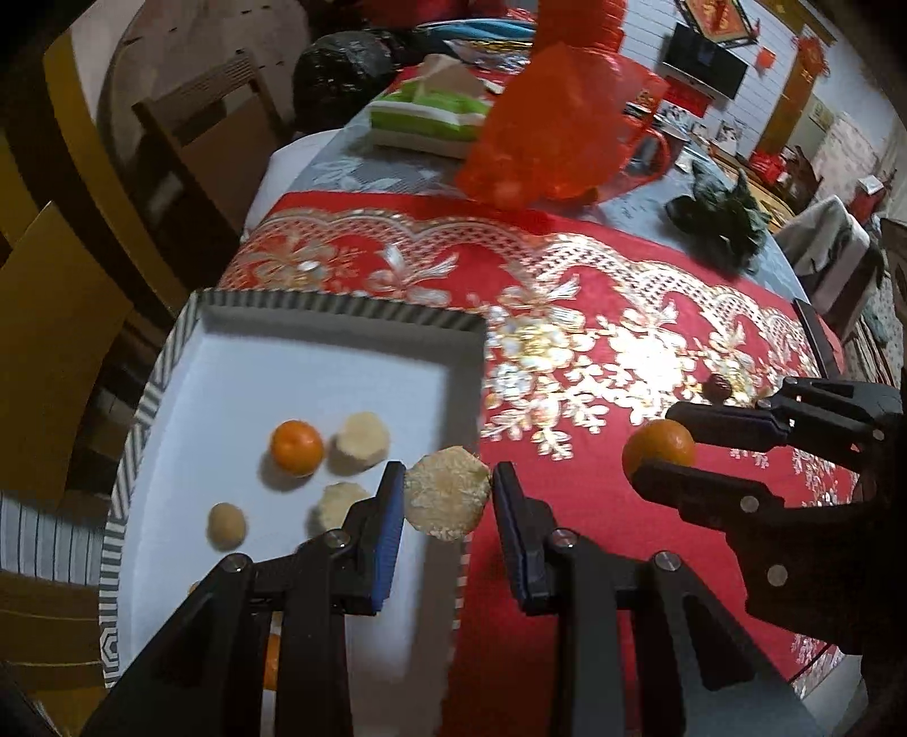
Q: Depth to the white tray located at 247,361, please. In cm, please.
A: 22.5
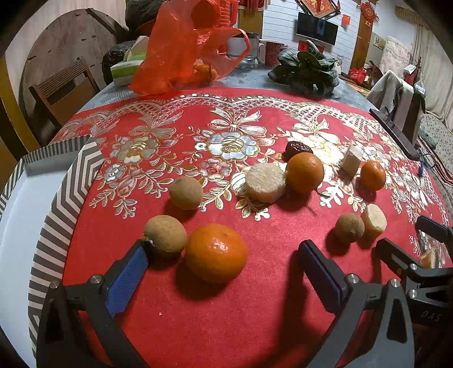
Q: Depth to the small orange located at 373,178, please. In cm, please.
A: 12.7
